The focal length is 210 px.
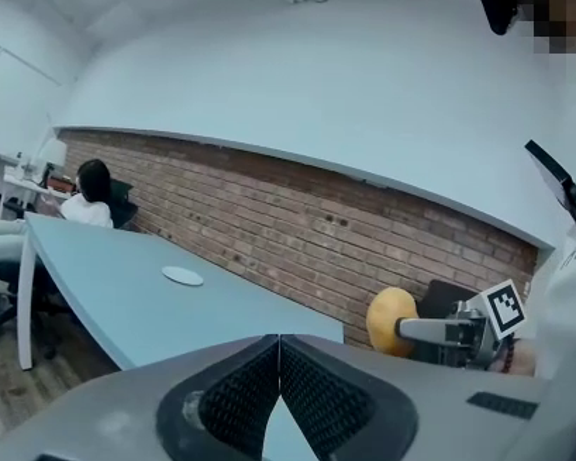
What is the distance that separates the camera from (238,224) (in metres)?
1.16

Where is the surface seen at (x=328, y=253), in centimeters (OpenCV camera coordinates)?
(19.8, 10.9, 102.1)

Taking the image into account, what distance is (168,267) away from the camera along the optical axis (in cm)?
73.4

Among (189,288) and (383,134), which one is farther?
(383,134)

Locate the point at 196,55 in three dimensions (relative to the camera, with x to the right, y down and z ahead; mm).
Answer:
(-706, -1397, 1325)

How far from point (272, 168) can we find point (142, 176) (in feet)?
3.51

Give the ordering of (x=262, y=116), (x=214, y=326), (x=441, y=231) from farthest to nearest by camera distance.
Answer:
(x=262, y=116)
(x=441, y=231)
(x=214, y=326)

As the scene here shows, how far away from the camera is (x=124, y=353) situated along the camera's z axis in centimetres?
25.8

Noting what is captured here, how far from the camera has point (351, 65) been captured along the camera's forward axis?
1.00 meters

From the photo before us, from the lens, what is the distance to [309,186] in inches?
43.16

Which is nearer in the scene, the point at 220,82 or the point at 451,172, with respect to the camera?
the point at 451,172

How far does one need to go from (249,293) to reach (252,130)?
83.7 centimetres

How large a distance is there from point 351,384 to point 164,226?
1487 millimetres

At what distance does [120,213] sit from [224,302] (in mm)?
1044

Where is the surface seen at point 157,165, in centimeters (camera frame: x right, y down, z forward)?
(-97.8, -49.3, 139.9)

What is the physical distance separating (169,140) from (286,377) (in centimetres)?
176.0

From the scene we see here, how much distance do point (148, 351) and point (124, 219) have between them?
119.3cm

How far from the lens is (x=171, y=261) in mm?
858

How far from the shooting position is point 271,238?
1100 mm

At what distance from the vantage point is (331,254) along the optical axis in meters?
1.02

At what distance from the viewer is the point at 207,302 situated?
607 millimetres

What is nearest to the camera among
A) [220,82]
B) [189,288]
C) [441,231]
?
[189,288]
